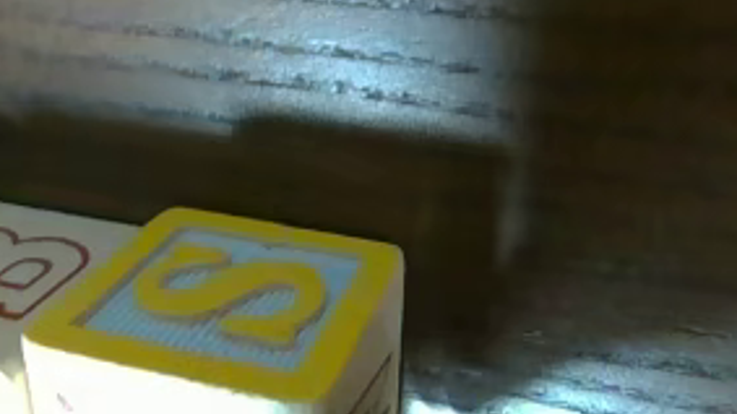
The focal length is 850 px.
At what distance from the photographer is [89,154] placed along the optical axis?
104 millimetres

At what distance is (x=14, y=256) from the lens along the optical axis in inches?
3.88

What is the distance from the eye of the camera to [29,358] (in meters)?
0.080

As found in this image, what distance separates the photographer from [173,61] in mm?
95

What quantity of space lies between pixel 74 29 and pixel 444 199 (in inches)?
1.83

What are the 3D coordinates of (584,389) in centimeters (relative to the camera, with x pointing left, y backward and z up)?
(-2.5, -9.7, -2.1)

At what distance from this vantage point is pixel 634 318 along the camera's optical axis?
9.2 cm

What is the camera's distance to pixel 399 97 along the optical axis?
0.293ft

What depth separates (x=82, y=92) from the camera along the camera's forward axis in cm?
10.1

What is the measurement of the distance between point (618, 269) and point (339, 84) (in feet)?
0.118

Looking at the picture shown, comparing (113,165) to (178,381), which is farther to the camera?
(113,165)

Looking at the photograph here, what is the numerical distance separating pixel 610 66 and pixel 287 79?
0.034m

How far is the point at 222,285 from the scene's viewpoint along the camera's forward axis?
8.7 cm

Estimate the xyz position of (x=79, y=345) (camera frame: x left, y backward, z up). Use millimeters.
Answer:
(27, -79, -13)

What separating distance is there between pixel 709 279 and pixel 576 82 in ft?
0.084

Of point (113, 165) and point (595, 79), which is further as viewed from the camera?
point (113, 165)

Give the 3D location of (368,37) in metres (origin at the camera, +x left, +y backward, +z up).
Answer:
(0.000, -0.088, 0.018)

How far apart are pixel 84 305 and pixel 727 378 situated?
0.225 feet

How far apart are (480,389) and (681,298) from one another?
0.086ft

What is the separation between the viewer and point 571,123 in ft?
0.279
